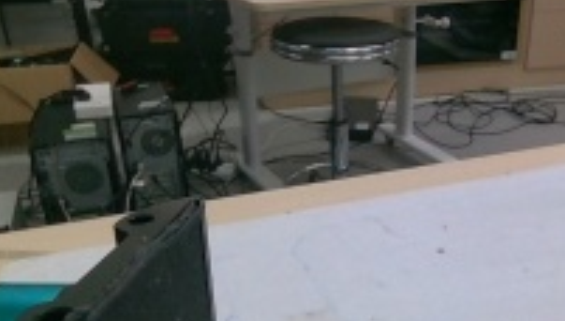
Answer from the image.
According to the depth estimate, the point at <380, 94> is 2.82 m from the camera.
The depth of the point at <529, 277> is 0.37 m.
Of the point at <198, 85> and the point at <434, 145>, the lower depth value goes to the point at <434, 145>.
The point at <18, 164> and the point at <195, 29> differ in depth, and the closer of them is the point at <18, 164>.
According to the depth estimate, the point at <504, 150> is 2.25 m from the camera.
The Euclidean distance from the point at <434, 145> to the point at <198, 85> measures 1.16 m.
